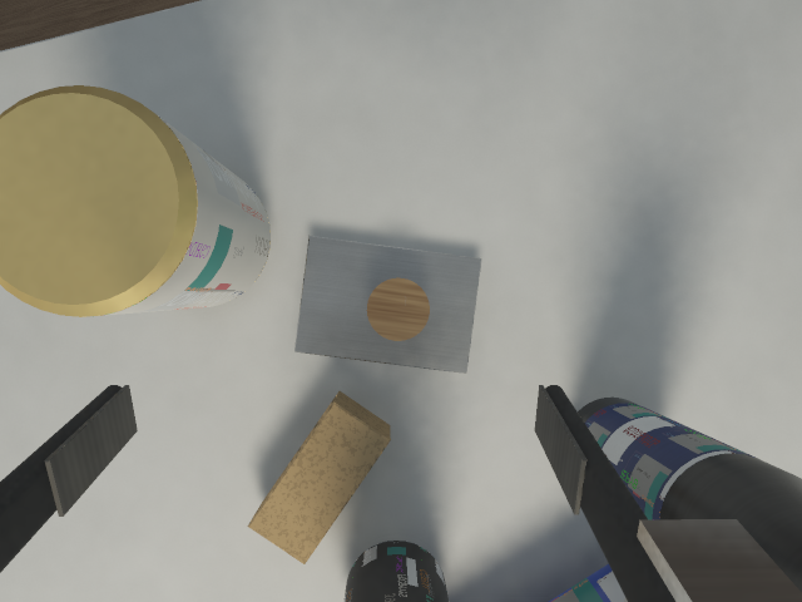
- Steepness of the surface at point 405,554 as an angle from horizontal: 90°
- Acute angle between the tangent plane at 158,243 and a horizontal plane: 0°
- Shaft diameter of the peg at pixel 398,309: 0.030m
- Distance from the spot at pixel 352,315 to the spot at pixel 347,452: 0.068m
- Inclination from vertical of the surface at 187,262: 1°
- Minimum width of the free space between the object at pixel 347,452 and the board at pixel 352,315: 0.018m
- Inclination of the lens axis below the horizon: 88°
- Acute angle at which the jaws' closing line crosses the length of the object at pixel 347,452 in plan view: 55°
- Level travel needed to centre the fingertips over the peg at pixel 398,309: 0.028m
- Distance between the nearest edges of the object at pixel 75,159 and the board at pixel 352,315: 0.020m
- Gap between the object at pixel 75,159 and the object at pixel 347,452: 0.072m
